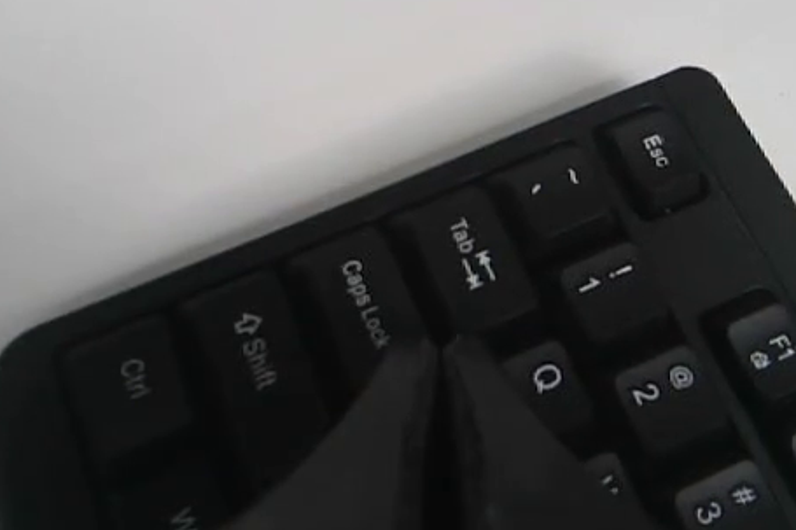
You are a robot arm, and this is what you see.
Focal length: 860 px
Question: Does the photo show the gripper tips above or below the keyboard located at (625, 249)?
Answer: Below

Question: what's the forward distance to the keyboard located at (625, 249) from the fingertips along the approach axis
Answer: 3.3cm

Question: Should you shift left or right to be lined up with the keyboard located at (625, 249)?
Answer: Right

